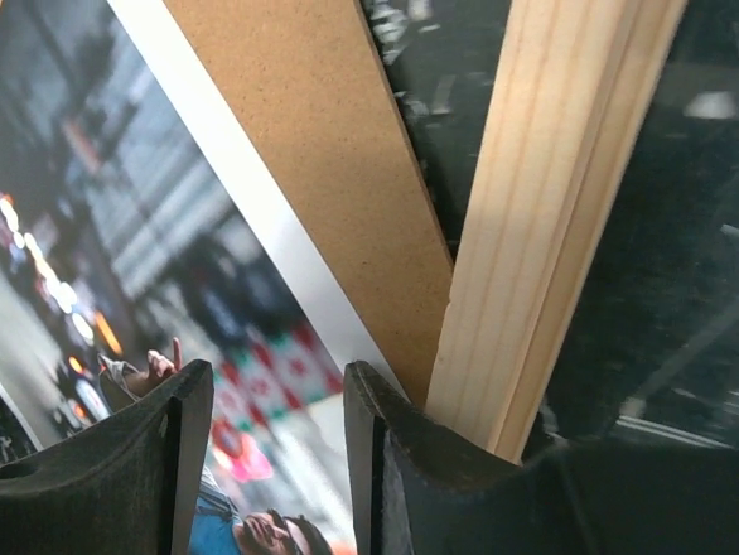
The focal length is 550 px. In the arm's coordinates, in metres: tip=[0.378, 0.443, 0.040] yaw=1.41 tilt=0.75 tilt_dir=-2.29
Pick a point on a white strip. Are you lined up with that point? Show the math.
White strip: pixel (159, 40)
Spot straight below the gripper: (308, 348)
Error right in the image: about -0.047 m
Error up in the image: about 0.079 m
Image right, in the arm's axes = (cos(yaw), sin(yaw)) = (cos(1.41), sin(1.41)) = (0.160, 0.987)
Image up, in the arm's axes = (-sin(yaw), cos(yaw)) = (-0.987, 0.160)
Move = error right * image right + error up * image up = -0.047 * (0.160, 0.987) + 0.079 * (-0.987, 0.160) = (-0.085, -0.034) m
New position = tip + move = (0.378, 0.443) + (-0.085, -0.034) = (0.293, 0.409) m
Length of the move = sqrt((-0.085)^2 + (-0.034)^2) = 0.092 m
Lined up (within 0.02 m)? 0.092 >= 0.02, so no
